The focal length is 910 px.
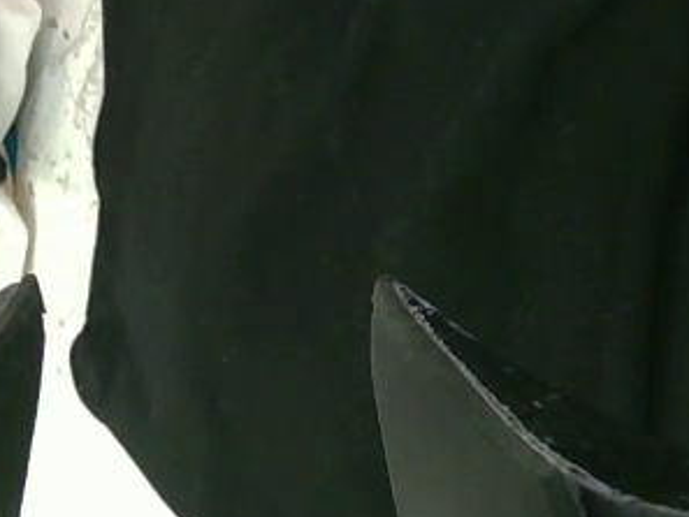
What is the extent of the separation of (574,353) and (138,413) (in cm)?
17.3

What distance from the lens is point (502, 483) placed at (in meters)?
0.087

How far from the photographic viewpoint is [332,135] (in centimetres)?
23.8

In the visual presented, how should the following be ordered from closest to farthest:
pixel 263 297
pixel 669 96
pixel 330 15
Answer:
pixel 669 96
pixel 330 15
pixel 263 297

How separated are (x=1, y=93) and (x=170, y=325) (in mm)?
225

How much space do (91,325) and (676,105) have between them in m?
0.253

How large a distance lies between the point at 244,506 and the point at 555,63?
156 millimetres

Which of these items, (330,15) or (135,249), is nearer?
(330,15)

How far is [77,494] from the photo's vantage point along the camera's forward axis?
17.15 inches

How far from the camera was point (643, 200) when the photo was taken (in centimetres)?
19.1

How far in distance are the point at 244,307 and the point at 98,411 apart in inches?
4.73

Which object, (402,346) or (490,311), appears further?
(490,311)

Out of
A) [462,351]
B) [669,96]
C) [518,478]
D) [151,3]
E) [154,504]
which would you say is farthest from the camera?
[154,504]

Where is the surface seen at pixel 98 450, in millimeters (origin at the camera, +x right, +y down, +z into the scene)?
(-114, 89, 418)

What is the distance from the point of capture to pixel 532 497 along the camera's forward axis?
79 millimetres

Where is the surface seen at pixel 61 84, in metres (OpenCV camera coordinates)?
(-0.148, -0.091, 0.455)

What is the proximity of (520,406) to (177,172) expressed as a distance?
22.0 cm

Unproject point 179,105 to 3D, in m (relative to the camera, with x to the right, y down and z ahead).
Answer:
(-0.055, -0.051, 0.297)

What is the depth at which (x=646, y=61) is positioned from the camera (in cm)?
18.3

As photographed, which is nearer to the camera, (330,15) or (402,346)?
(402,346)

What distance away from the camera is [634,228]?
193mm

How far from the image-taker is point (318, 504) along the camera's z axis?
0.821ft

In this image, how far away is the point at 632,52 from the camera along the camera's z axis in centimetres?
18.3
